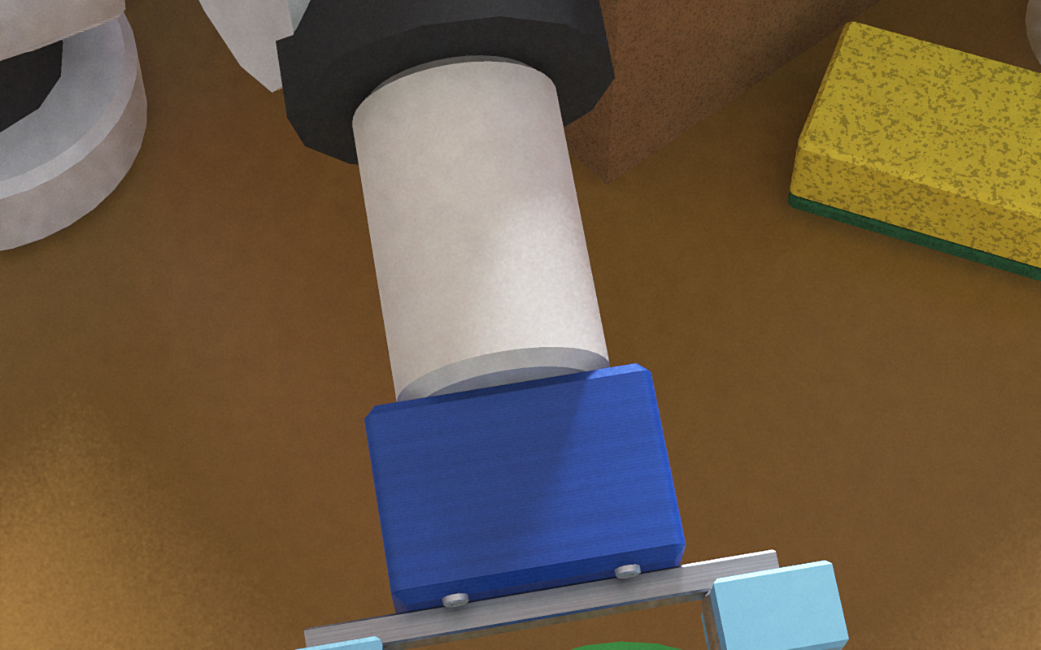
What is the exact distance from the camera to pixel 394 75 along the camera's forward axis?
1.495 ft

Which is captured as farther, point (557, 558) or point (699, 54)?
point (699, 54)

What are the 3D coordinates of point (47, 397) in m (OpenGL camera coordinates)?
(-0.157, -0.024, -0.729)

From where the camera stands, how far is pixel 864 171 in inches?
29.48

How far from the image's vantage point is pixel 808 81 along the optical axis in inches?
32.05

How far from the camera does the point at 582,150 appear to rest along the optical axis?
785 mm

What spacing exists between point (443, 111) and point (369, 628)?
105 mm

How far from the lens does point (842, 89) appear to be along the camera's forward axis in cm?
76.5

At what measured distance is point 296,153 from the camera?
791 mm

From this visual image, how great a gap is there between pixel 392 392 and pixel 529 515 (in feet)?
1.010

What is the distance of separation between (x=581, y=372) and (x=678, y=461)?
0.927 feet

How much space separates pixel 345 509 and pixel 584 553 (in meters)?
0.289

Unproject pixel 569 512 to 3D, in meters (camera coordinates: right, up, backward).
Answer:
(0.010, -0.037, -0.427)

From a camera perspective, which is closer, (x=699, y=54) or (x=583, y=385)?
(x=583, y=385)

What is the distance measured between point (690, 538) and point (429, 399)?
0.913ft

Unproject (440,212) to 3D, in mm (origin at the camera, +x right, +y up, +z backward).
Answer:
(-16, 23, -439)

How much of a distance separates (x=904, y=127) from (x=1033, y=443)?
0.118 m

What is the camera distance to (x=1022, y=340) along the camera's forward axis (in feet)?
2.450

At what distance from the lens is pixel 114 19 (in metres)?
0.781

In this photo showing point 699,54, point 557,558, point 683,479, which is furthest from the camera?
point 699,54

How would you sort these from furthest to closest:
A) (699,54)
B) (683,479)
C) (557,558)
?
(699,54) > (683,479) > (557,558)

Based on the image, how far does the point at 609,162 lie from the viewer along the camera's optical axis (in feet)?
2.542
